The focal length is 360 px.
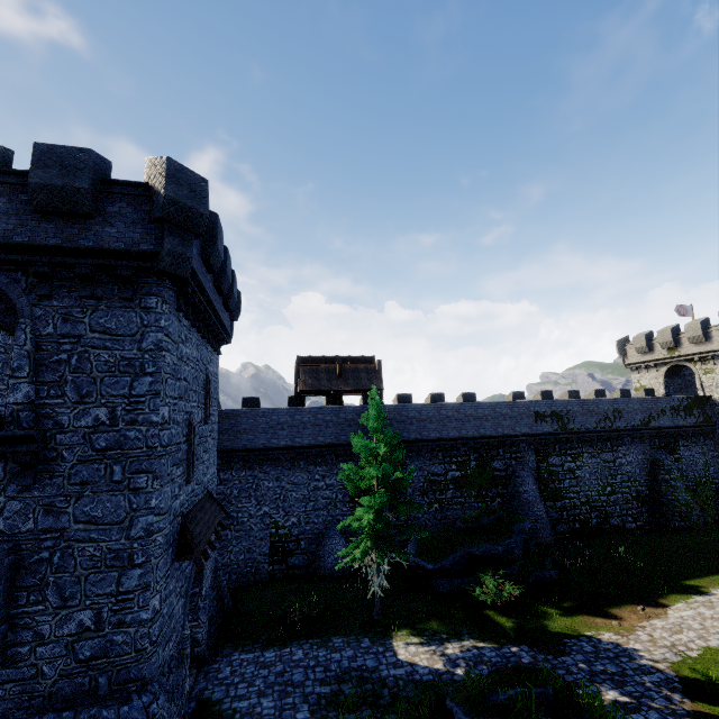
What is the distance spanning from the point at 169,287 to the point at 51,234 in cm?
304

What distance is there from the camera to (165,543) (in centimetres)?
1019

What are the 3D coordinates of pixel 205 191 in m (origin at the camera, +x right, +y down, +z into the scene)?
(-4.73, -5.14, 11.01)

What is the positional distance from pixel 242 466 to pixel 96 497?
47.1 ft

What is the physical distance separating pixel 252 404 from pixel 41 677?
19.6 meters

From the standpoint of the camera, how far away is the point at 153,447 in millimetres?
9820

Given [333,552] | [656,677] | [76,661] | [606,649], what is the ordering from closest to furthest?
1. [76,661]
2. [656,677]
3. [606,649]
4. [333,552]

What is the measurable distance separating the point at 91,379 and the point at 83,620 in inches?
235

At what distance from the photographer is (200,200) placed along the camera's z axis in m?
10.8

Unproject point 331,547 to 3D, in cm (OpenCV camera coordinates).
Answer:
(-175, 1197, 2286)

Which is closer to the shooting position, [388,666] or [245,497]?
[388,666]

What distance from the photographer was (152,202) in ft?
33.5

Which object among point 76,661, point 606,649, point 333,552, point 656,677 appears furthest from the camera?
point 333,552

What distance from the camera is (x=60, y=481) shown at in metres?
9.16

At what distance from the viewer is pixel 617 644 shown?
47.0 ft

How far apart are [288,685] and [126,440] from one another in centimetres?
1067

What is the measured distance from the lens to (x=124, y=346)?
10.0m

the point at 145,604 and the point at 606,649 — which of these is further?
the point at 606,649

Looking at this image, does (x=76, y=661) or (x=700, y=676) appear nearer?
(x=76, y=661)

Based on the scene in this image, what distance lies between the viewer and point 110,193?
10.1 metres

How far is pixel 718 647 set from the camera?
13984 millimetres

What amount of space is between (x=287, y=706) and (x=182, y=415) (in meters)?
10.3

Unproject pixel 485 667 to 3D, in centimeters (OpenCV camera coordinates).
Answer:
(464, 1131, 1319)
